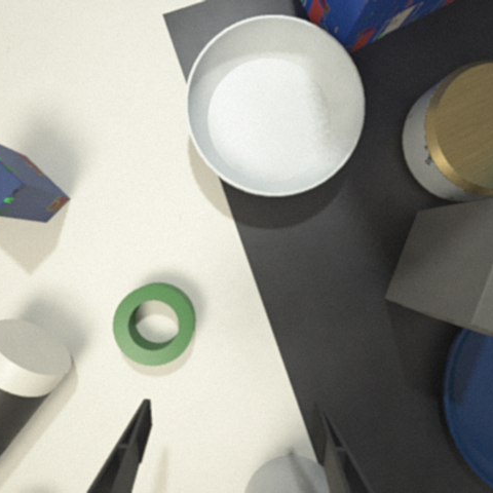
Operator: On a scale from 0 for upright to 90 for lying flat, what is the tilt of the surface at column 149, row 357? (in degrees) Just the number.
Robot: 90
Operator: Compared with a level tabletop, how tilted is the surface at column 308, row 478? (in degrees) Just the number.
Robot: 80
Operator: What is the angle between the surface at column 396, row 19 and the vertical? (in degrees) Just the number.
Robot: 0
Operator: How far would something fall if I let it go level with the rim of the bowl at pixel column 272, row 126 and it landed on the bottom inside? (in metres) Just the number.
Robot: 0.025
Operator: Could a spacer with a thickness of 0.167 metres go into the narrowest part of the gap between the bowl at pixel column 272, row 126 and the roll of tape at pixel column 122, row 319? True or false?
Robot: false
